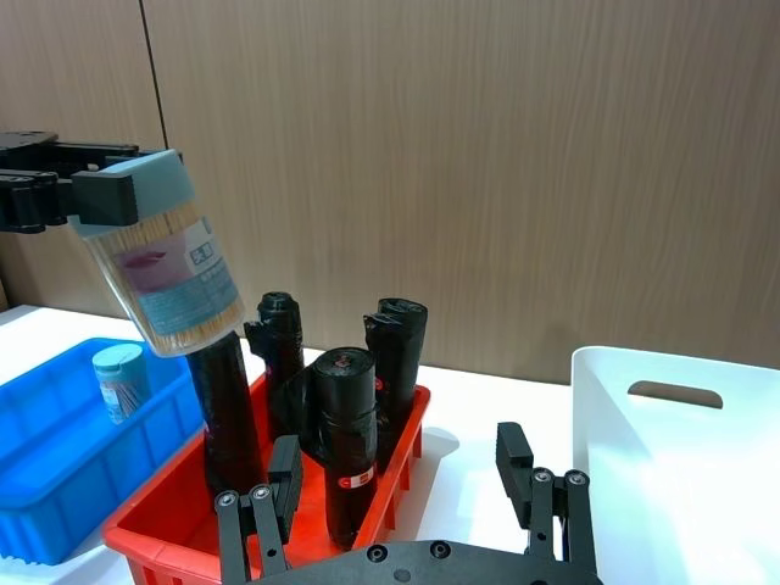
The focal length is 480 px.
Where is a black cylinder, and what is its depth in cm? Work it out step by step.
Position in the image: (234, 468)
Edges: (205, 418), (252, 410)
Span in pixels = √((252 − 205)² + (418 − 410)²) = 48 px
Actual span ≈ 3.6 cm
Depth = focal length × actual span / span in pixels = 480 × 3.6 / 48 = 36.0 cm
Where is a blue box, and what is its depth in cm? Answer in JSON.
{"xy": [50, 399], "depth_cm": 52.7}
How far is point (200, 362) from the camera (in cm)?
36.0
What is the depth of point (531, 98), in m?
0.500
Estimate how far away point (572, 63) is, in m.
0.477
